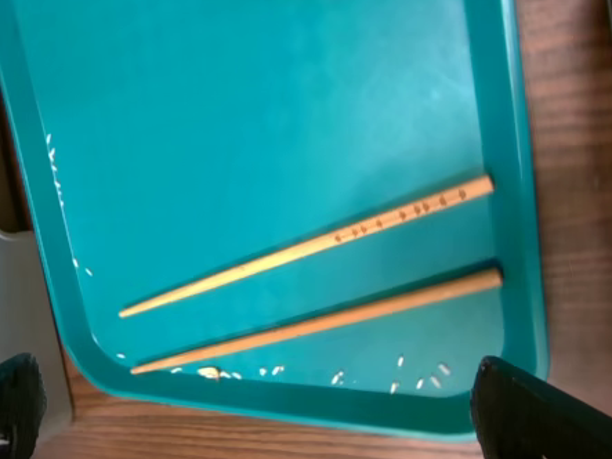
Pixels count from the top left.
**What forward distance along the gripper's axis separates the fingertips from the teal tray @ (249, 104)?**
6.5 in more.

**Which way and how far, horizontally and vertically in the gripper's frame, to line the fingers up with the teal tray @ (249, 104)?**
It's 0.2 in left and 1.0 in up.

